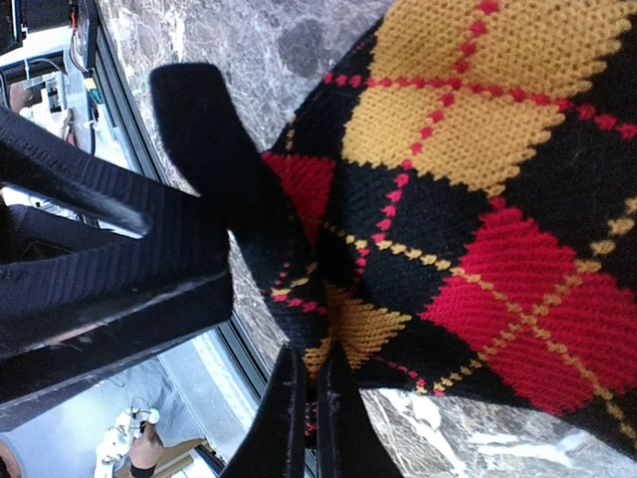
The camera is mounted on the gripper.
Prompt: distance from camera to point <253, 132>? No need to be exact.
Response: approximately 11 centimeters

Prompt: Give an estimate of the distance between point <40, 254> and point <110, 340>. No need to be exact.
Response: approximately 4 centimeters

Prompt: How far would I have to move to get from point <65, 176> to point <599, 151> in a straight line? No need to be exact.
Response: approximately 9 centimeters

